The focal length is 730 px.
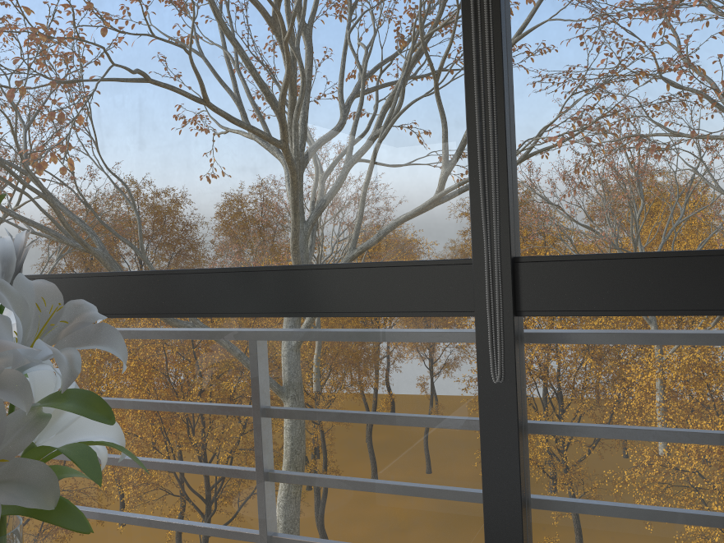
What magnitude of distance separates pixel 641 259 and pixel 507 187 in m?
0.22

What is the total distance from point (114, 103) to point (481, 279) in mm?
2785

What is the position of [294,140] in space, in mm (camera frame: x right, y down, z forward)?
(-1255, -2449, 13559)

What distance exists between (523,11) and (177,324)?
11.6m

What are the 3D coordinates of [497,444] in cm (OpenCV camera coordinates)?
(21, 27, 115)

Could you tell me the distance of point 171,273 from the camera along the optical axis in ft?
4.63

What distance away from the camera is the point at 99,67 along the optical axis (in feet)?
11.6

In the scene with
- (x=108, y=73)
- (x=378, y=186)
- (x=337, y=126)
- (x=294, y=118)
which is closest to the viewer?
(x=378, y=186)

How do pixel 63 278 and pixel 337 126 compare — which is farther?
pixel 337 126

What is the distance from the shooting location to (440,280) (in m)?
1.19

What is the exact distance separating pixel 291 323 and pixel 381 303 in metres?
12.4

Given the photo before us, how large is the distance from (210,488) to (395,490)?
3357 centimetres

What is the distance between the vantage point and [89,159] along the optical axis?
3.58 meters

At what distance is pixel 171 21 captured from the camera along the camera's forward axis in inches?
138

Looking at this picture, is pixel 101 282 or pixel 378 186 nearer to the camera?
pixel 101 282

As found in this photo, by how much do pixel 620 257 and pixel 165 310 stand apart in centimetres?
84

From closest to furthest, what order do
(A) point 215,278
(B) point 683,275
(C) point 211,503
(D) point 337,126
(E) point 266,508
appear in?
(B) point 683,275
(A) point 215,278
(E) point 266,508
(D) point 337,126
(C) point 211,503

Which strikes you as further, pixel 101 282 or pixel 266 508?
pixel 266 508

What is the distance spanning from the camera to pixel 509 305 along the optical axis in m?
1.13

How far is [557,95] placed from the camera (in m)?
2.95

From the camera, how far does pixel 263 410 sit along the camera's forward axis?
16.6 feet

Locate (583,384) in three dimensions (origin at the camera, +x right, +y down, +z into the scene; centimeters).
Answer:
(1433, 727, 4715)

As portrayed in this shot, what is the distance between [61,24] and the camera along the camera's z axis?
11.8 ft
